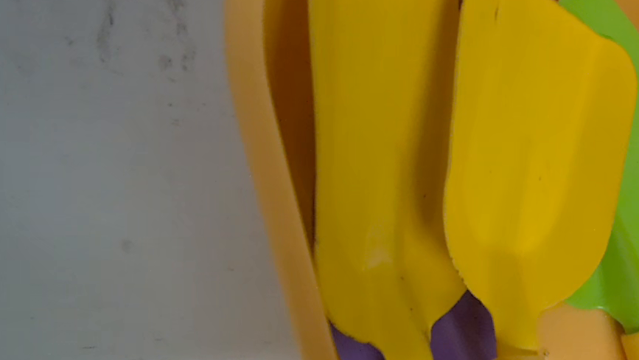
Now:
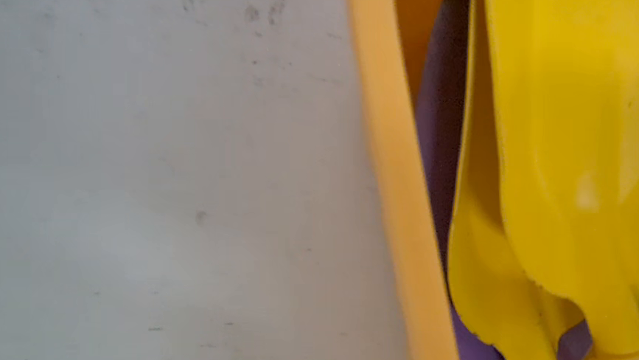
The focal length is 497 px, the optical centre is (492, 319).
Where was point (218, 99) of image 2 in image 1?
[137, 139]
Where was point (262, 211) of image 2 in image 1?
[183, 237]
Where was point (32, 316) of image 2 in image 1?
out of view
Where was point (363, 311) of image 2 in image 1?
[284, 322]
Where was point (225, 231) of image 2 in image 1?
[149, 257]
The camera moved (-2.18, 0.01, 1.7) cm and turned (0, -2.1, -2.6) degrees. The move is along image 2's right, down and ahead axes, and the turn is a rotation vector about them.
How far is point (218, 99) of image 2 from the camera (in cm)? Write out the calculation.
Match in image 1: (137, 139)
Lens distortion: small, but non-square pixels can throw off triangulation
Depth ≈ 11.6 cm
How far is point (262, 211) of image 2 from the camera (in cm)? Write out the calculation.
Match in image 1: (183, 237)
Lens distortion: small, but non-square pixels can throw off triangulation
Depth ≈ 12.1 cm
